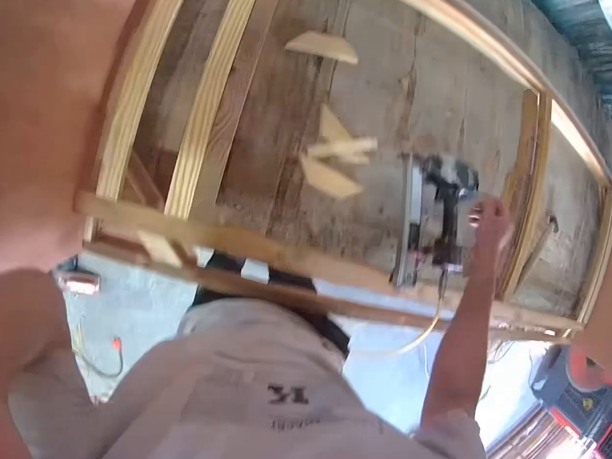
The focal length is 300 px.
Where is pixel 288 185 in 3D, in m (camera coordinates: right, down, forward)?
(-0.034, -0.086, 0.587)

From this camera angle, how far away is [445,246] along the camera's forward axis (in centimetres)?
57.4

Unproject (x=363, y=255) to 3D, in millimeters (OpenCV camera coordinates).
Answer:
(128, 56, 653)

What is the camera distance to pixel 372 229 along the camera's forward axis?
2.116 feet

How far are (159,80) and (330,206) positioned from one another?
16.91 inches

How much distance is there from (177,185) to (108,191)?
0.393 feet

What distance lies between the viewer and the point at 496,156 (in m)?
0.712

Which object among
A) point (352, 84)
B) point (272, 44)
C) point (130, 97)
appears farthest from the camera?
point (352, 84)

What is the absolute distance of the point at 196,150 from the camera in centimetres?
43.8

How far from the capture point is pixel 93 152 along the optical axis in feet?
1.359

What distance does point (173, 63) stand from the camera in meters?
0.488

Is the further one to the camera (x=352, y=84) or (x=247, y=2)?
(x=352, y=84)

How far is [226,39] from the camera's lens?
411 mm

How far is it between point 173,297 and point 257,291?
40.50 inches

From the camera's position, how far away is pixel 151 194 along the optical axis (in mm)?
505

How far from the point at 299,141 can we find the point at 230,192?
0.549ft

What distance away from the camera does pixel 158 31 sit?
38.1 cm

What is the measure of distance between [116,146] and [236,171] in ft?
0.759

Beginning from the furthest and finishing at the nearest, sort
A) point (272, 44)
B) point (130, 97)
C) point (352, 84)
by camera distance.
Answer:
point (352, 84), point (272, 44), point (130, 97)

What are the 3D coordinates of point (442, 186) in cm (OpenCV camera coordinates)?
(29.6, -9.2, 60.0)

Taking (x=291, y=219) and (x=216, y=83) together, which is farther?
(x=291, y=219)

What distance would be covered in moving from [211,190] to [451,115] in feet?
1.956

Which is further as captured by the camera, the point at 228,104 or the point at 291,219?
the point at 291,219
